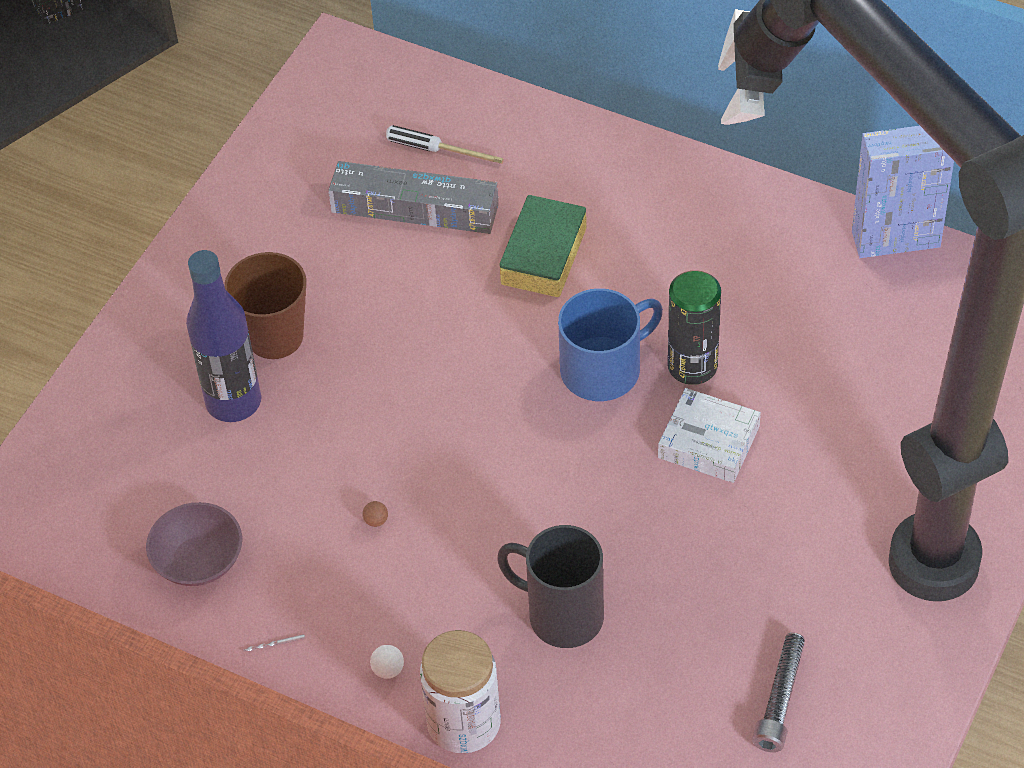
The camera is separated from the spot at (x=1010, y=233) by 1.98 m.
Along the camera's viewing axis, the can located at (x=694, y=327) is 2.55 m out.
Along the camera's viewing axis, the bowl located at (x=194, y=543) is 2.54 m out.
